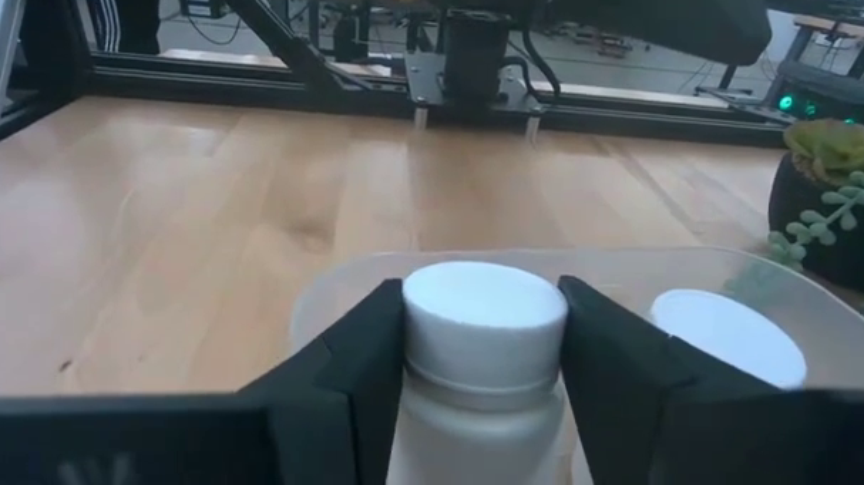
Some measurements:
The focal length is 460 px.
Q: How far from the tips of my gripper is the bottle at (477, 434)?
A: 1.2 inches.
